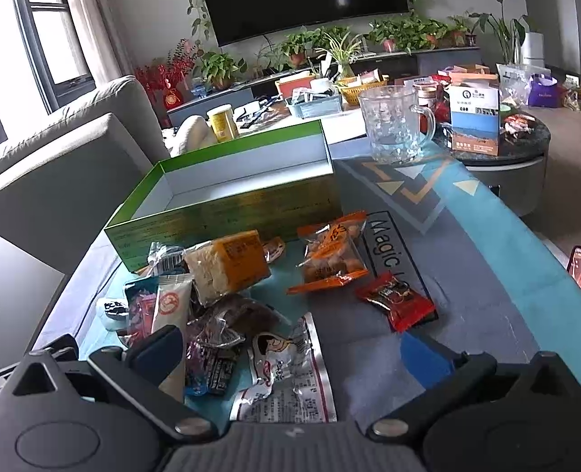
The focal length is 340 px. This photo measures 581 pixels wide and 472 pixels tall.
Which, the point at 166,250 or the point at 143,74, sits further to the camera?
the point at 143,74

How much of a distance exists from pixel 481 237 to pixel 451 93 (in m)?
0.67

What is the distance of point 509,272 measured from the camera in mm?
243

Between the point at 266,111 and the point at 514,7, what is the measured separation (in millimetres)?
3083

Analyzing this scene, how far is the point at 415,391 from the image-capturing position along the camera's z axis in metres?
0.19

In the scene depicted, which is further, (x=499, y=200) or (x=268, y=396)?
(x=499, y=200)

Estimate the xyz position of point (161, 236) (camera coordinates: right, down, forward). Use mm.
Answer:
(-141, 0, 350)

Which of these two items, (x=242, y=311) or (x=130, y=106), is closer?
(x=242, y=311)

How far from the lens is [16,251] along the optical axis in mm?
1065

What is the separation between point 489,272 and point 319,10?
2681 mm

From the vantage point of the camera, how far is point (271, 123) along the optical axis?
1145mm

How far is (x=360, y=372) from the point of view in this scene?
21.2 centimetres

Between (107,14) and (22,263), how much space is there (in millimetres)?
1976

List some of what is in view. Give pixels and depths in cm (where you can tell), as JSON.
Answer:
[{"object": "red packet", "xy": [397, 302], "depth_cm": 23.7}, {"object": "silver cartoon packet", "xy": [284, 374], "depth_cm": 20.7}, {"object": "orange bag", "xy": [331, 252], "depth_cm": 27.8}, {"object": "yellow cake pack", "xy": [230, 265], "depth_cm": 24.9}, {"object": "cluttered round table", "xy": [501, 129]}, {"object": "glass mug", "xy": [395, 126]}]

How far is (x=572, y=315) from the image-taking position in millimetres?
186

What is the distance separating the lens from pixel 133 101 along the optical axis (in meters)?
0.70

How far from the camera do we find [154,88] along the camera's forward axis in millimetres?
2319

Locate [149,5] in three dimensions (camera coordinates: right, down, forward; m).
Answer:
(-1.117, -1.841, 2.023)
